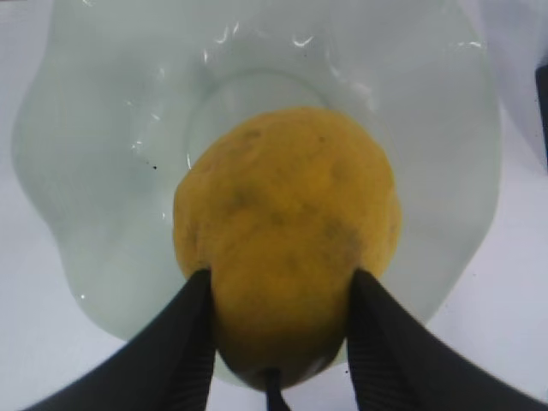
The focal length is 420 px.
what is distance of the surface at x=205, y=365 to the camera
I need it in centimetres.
9.9
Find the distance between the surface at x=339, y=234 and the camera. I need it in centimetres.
10.8
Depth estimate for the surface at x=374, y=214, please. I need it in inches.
4.8
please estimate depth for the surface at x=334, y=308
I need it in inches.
3.9
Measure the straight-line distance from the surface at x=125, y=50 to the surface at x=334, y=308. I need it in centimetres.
15.9
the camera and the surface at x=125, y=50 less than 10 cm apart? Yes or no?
No
